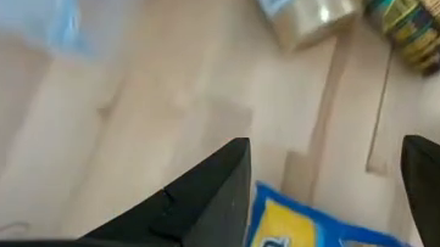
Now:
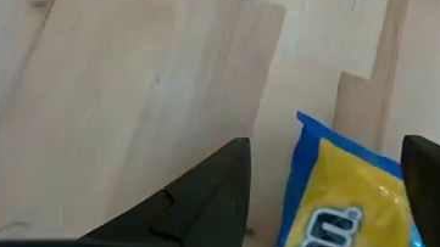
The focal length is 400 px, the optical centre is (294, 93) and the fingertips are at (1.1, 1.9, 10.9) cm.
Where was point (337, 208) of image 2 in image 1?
[276, 238]
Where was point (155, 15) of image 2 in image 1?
[172, 116]
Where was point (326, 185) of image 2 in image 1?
[270, 225]
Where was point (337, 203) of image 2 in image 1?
[276, 235]
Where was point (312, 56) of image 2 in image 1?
[269, 141]
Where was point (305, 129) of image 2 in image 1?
[259, 192]
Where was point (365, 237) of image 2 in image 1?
out of view
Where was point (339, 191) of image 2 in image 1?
[277, 228]
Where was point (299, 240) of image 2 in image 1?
out of view
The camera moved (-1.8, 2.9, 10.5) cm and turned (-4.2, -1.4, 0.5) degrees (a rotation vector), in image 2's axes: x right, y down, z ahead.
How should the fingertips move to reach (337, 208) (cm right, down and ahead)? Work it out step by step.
Same point in image 1: (276, 238)
Lens distortion: small
Corrected for the turn = (276, 238) rotated by (4.2, 1.4, -0.5) degrees = (287, 206)
Shift in x = 287 - 337 = -50 px
Pixels from centre = 287 - 294 = -7 px
Depth = (focal length * move right - pixels from centre * move ahead) / shift = (400 * (-1.8) - (-7) * 10.5) / (-50) = (-720 - (-73.5)) / (-50) = -646.5 / (-50) = 12.9 cm
Right of the camera = (x - centre x) * depth / focal length = (337 - 294) * 12.9 / 400 = 1.4 cm
Down from the camera = (y - centre y) * depth / focal length = (208 - 93) * 12.9 / 400 = 3.7 cm
Offset = (right, down, depth) - fingertips = (1.4, 3.7, 12.9) - (1.1, 1.9, 10.9) = (0.3, 1.8, 2.0) cm
Between the fingers? no
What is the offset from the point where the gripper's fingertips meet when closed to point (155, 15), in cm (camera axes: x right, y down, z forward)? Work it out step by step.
Same point in image 1: (172, 116)
Lens distortion: small
Corrected for the turn = (172, 116) rotated by (4.2, 1.4, -0.5) degrees = (183, 88)
Shift in y = 88 - 15 = 73 px
Pixels from centre = 88 - 93 = -5 px
Depth = (focal length * move down - pixels from centre * move ahead) / shift = (400 * 2.9 - (-5) * 10.5) / 73 = (1160 - (-52.5)) / 73 = 1212.5 / 73 = 16.6 cm
Right of the camera = (x - centre x) * depth / focal length = (155 - 294) * 16.6 / 400 = -5.8 cm
Down from the camera = (y - centre y) * depth / focal length = (15 - 93) * 16.6 / 400 = -3.2 cm
Offset = (right, down, depth) - fingertips = (-5.8, -3.2, 16.6) - (1.1, 1.9, 10.9) = (-6.9, -5.1, 5.7) cm
Between the fingers? no
